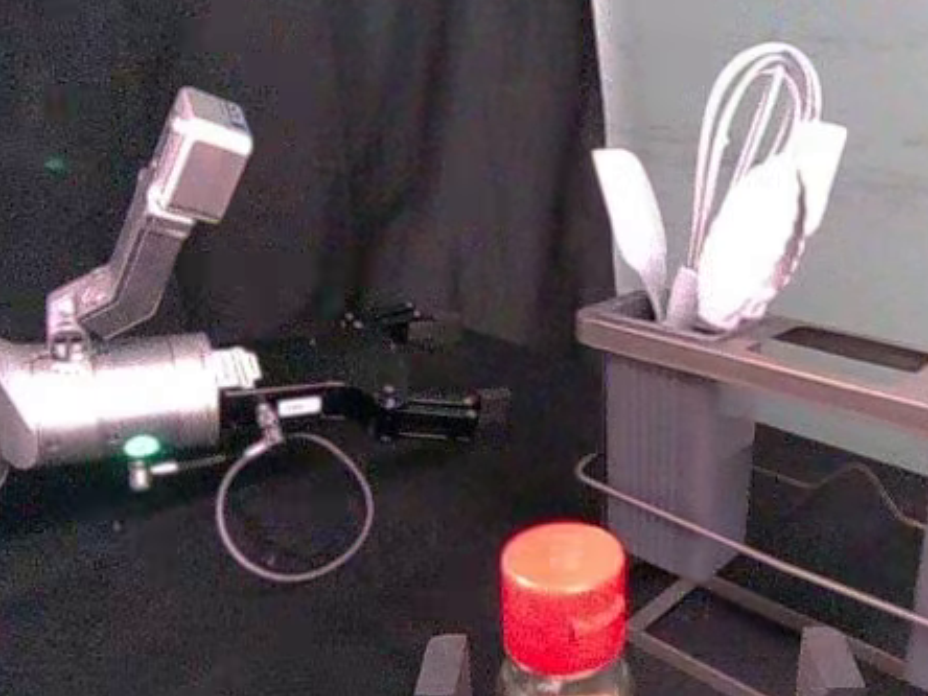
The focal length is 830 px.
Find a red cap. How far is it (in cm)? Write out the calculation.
Position in the image: (563, 571)
Opposite edges: (564, 523), (564, 674)
Size in pixels = 674 - 523 = 151 px
True size: about 3.5 cm
Depth = focal length * true size / size in pixels = 830 * 3.5 / 151 = 19.2 cm
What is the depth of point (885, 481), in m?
0.560
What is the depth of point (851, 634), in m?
0.409
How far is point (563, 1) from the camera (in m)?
0.934
